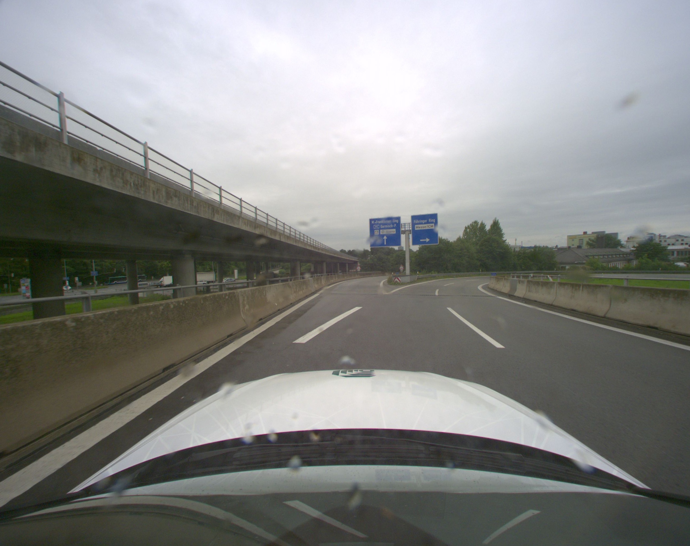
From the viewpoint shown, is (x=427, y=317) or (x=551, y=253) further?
(x=551, y=253)

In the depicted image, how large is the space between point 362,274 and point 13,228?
51.9 m

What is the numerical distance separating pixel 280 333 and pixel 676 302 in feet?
31.0

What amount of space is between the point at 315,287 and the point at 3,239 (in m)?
14.8

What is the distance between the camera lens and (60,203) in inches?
315

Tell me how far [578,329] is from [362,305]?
743 cm

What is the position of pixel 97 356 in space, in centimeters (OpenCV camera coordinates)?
(-296, 99, 303)

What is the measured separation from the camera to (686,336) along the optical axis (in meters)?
5.66

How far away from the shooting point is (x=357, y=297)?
51.0 feet

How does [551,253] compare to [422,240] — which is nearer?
[422,240]

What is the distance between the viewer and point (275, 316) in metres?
9.23

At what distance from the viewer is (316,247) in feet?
139

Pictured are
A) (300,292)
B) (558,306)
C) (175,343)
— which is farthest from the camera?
(300,292)

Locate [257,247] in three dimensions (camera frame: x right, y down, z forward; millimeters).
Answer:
(-8019, -2035, 22359)

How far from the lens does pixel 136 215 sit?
1018cm

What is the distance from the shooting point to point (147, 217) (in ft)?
35.1

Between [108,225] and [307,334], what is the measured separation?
32.6 feet

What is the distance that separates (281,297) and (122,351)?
758 cm

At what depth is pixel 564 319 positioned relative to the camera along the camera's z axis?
26.4 feet

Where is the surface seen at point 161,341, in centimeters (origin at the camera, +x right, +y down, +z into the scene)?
(-294, 108, 403)

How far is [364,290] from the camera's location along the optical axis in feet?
70.2

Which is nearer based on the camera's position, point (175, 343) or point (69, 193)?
point (175, 343)

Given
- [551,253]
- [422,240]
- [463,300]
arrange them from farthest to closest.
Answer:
1. [551,253]
2. [422,240]
3. [463,300]
